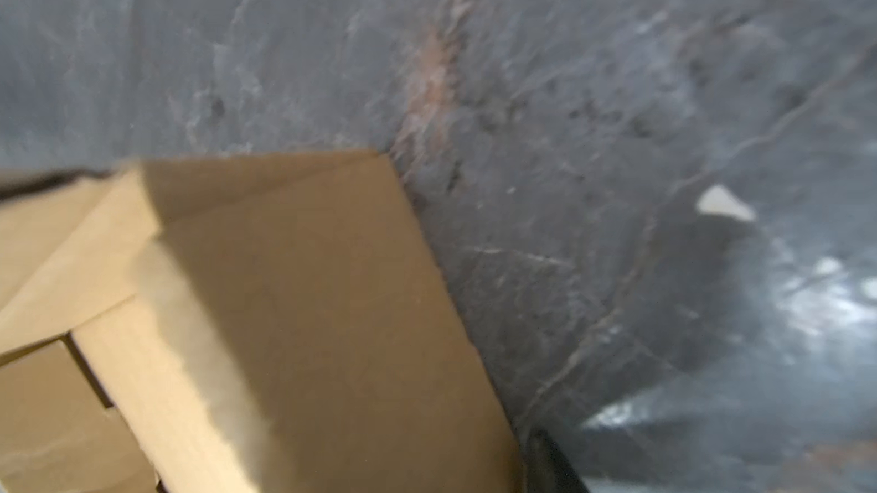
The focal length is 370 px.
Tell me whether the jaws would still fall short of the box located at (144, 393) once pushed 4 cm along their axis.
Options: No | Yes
Yes

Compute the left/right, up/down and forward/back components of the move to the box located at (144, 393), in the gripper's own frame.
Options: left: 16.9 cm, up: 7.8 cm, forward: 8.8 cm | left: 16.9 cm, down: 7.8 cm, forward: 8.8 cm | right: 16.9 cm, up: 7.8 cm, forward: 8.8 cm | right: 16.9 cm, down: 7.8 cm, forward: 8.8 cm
left: 16.9 cm, down: 7.8 cm, forward: 8.8 cm

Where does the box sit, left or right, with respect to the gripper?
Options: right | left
left

